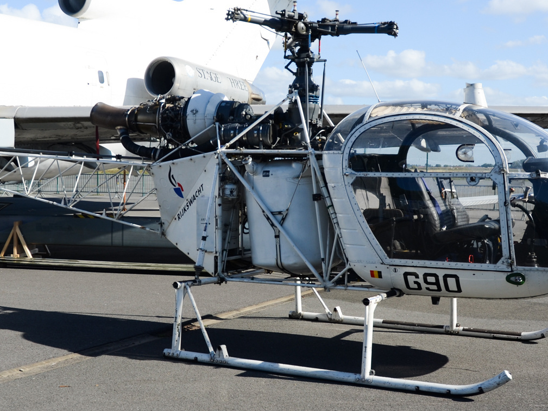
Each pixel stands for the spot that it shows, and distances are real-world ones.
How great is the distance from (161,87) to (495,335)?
859cm

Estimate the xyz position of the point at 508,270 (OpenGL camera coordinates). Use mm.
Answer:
(1877, -521, -5309)

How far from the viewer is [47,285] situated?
10.6 meters

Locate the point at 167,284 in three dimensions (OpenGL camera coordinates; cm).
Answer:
(-180, -134, -1086)

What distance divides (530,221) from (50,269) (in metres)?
9.57

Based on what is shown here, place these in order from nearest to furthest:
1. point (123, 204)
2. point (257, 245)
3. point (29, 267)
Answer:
1. point (257, 245)
2. point (123, 204)
3. point (29, 267)

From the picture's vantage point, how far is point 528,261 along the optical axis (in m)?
5.28

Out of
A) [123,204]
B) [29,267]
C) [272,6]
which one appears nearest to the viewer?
[123,204]

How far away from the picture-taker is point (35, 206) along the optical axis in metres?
28.1

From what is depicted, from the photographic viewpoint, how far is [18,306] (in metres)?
8.77

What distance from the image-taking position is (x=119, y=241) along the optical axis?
13.6 m

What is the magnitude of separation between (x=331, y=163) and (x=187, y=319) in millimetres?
3309

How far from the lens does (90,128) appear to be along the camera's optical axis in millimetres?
14773

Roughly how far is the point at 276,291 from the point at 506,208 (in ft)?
18.9

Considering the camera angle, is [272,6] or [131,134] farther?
[272,6]

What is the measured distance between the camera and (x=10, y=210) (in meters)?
25.8

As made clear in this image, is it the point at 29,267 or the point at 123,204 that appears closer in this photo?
the point at 123,204

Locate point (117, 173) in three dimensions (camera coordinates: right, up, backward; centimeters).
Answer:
(-192, 39, -785)

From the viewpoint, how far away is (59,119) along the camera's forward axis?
13659mm

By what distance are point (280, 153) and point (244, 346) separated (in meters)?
2.15

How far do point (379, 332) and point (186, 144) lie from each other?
3.13m

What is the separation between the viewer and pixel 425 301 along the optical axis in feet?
31.8

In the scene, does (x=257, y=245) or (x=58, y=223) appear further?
(x=58, y=223)
